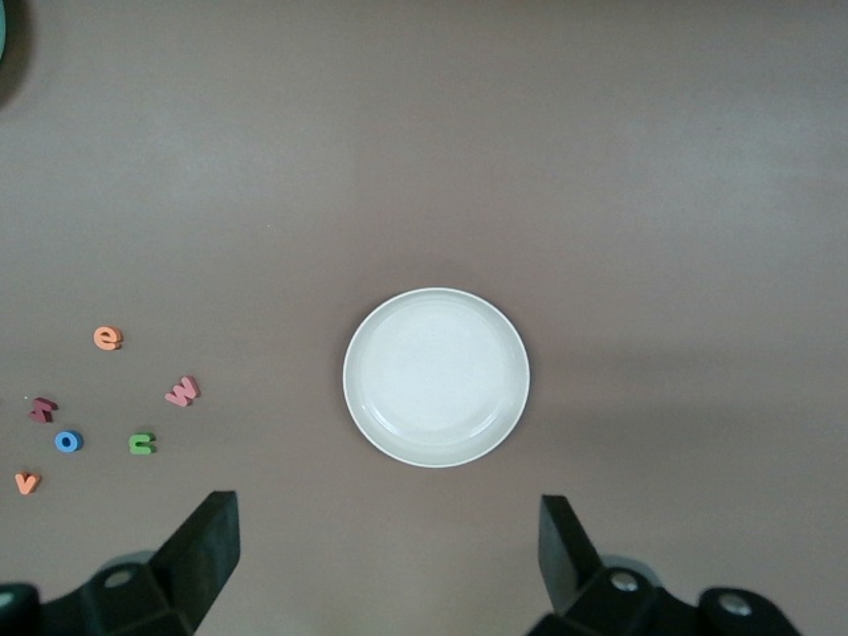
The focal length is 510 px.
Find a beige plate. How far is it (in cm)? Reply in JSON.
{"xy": [435, 376], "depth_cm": 56.7}
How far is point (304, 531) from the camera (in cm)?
60.3
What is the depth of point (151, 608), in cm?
9.2
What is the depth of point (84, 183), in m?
0.538
